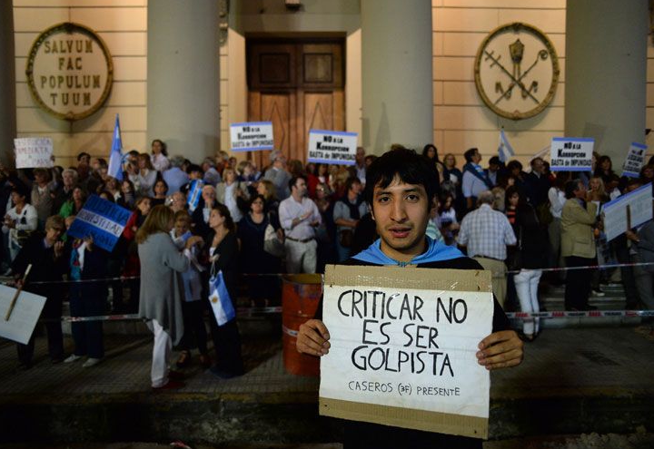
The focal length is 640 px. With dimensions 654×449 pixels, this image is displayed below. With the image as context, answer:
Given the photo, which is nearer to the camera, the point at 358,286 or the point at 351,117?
the point at 358,286

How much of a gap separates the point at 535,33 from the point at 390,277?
15374 millimetres

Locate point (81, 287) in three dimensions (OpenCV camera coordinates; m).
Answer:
(-3.14, 0.81, 8.14)

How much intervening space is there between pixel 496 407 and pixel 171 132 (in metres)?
8.35

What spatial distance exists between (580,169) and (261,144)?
19.6ft

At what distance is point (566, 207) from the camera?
9505mm

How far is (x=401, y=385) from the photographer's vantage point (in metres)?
2.57

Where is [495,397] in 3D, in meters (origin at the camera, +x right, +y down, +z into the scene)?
(1.64, 1.69, 6.20)

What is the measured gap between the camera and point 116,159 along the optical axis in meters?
10.8

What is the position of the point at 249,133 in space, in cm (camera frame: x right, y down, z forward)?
(-147, -172, 1205)

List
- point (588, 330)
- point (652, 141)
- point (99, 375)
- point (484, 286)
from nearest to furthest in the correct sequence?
1. point (484, 286)
2. point (99, 375)
3. point (588, 330)
4. point (652, 141)

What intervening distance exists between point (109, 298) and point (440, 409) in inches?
325

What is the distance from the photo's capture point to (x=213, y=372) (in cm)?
725

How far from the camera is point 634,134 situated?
14.0 meters

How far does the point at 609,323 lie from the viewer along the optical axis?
31.7 ft

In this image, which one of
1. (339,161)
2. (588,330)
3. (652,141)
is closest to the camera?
(588,330)

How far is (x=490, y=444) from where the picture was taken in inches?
235

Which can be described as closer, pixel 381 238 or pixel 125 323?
pixel 381 238

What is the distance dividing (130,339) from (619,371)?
6459 mm

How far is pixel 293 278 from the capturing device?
7.56 metres

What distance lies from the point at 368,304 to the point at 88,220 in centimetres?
608

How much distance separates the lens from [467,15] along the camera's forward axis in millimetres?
16126

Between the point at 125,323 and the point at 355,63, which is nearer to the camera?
the point at 125,323
